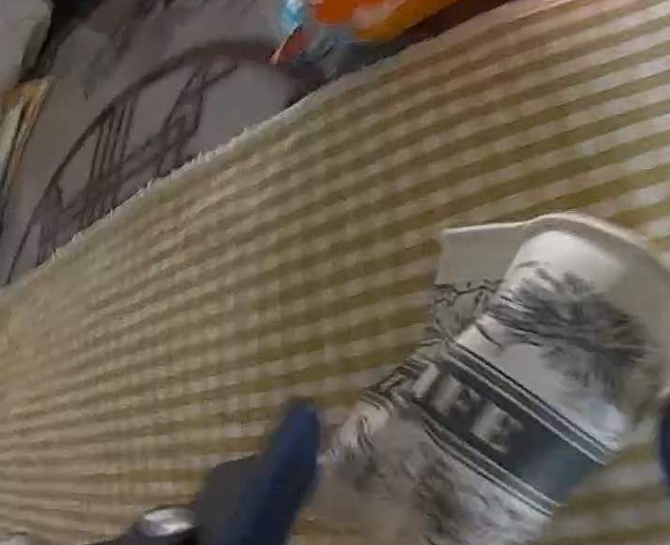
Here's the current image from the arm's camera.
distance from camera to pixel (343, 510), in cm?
11
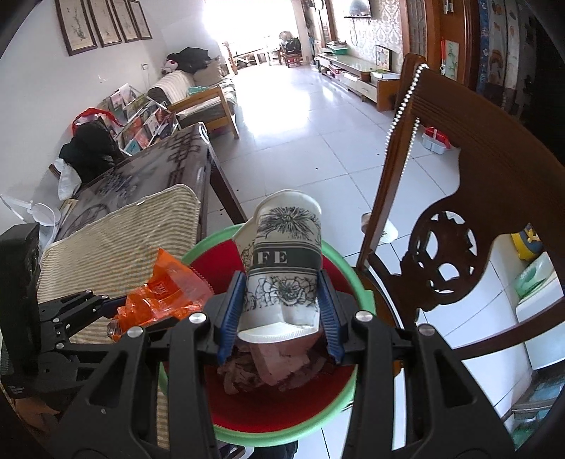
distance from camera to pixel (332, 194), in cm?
135
